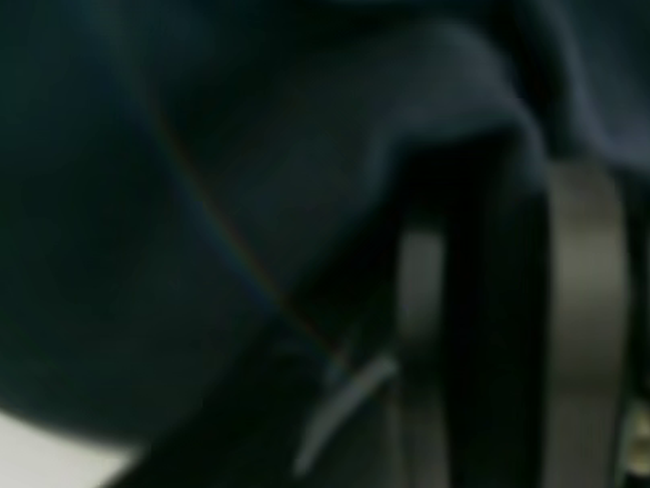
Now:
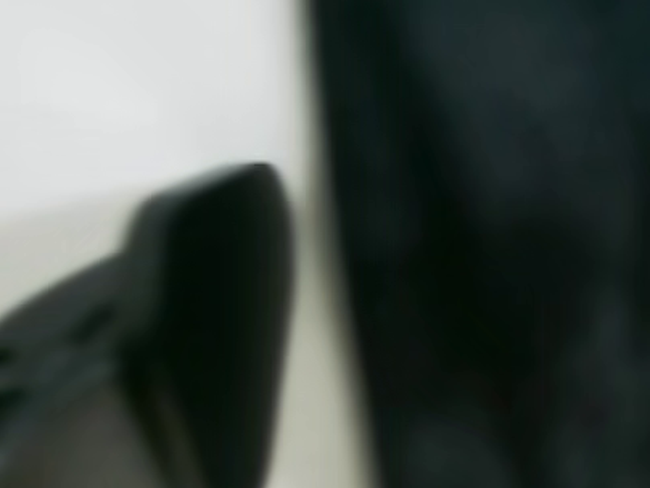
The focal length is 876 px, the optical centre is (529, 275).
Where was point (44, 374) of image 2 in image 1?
on the gripper
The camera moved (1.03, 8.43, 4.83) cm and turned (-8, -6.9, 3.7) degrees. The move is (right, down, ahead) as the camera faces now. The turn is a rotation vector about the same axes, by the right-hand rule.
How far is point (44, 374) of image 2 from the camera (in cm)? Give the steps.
Same point in image 1: it moves with the camera, so can't triangulate
Depth by eye ≈ 7.4 cm
